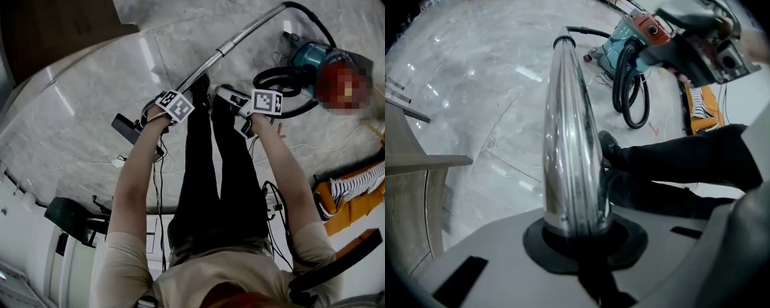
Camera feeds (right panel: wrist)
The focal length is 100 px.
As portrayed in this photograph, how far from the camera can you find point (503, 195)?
12.57 inches

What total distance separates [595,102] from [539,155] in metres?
0.379

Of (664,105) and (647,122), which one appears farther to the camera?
(664,105)

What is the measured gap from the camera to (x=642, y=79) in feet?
1.891

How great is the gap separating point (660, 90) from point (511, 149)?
4.752ft

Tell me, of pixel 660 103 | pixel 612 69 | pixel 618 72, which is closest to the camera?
pixel 618 72

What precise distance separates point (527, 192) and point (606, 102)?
592 mm

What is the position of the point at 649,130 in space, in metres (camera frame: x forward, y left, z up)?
(0.612, -0.525, 0.180)

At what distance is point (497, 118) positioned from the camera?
32.7cm

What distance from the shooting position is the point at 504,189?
12.76 inches

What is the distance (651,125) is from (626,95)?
1.507ft

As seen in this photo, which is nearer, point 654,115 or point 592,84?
point 592,84

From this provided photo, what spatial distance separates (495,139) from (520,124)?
11.9 centimetres

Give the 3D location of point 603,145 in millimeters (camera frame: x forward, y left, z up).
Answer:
(453, -124, 40)

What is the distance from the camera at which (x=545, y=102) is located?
0.395 m

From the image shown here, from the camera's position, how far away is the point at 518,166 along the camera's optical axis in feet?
1.145

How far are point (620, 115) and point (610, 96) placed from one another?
4.87 inches

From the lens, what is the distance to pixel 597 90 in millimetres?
483

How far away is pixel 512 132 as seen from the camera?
0.346m

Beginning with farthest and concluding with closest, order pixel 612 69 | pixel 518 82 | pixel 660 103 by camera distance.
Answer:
pixel 660 103, pixel 612 69, pixel 518 82

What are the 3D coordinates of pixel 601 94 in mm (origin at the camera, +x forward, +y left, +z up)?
(490, -134, 339)

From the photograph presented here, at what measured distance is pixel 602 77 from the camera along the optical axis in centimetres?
49.1

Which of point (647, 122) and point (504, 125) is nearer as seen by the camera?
point (504, 125)
